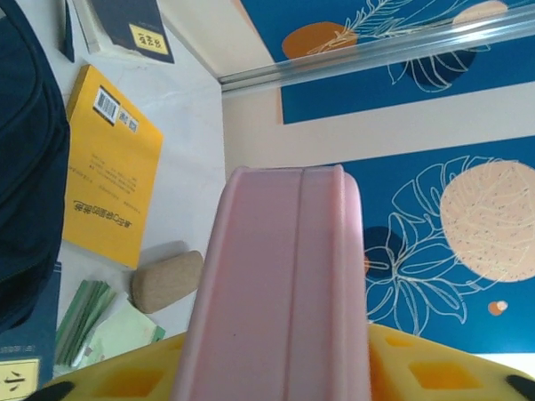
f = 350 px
- How far does the TCP still need to travel forward to reach the level of the navy notebook at (x=26, y=347)? Use a full sentence.
- The approach-axis offset between the TCP and the navy notebook at (x=26, y=347) is 139 millimeters.
- What would it take, sideways and vertically, for the arm to point at the navy notebook at (x=26, y=347)? Use a full sentence.
- The lateral and vertical move bringing the gripper in line with the navy notebook at (x=26, y=347) is 214 millimeters left and 152 millimeters down.
